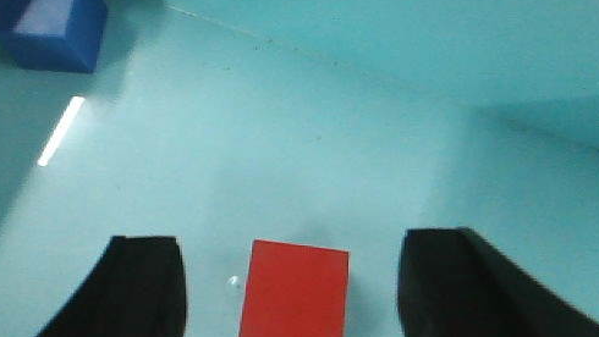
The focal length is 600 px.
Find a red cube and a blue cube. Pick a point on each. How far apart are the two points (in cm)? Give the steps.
Red cube: pixel (297, 283), depth ≈ 21.4 cm
Blue cube: pixel (50, 9), depth ≈ 26.0 cm
Gap in the image plane ≈ 14.8 cm
Depth gap = 26.0 − 21.4 = 4.6 cm
Total distance = √(gap in the image plane² + depth gap²) = √(14.8² + 4.6²) = 15.5 cm
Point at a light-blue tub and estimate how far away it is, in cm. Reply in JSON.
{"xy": [335, 70], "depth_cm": 28.5}
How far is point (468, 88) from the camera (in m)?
0.262
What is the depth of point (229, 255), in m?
0.254
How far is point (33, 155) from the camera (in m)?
0.272
